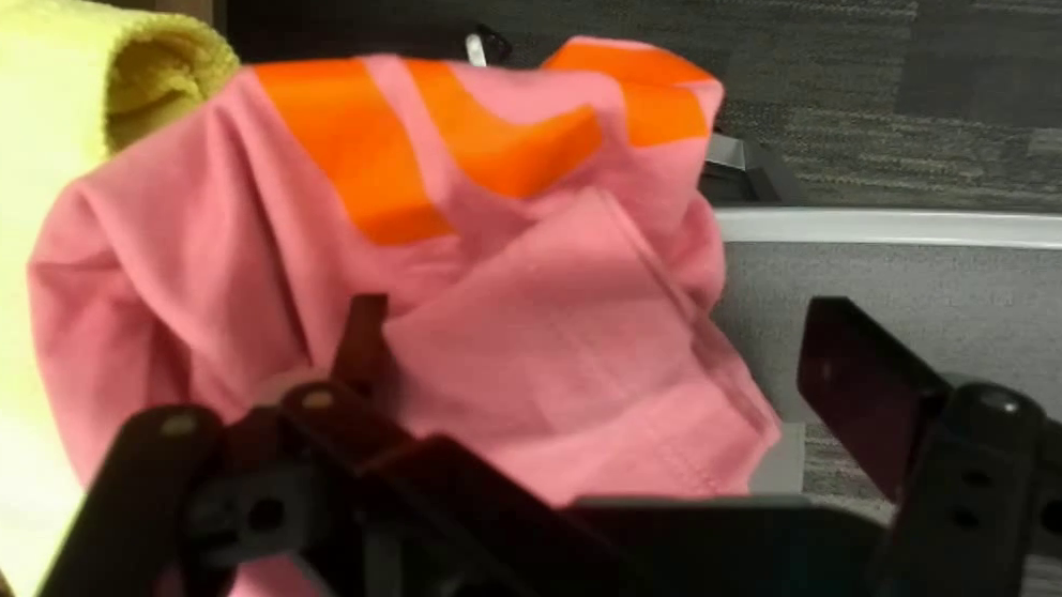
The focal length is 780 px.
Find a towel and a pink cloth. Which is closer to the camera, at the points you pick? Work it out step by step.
Towel: pixel (74, 74), depth ≈ 17.9 cm
Pink cloth: pixel (207, 256), depth ≈ 15.8 cm
Depths: 15.8 < 17.9
Closer to the camera: pink cloth
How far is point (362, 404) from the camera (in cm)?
11.5
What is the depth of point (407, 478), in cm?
9.0
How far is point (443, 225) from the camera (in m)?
0.16
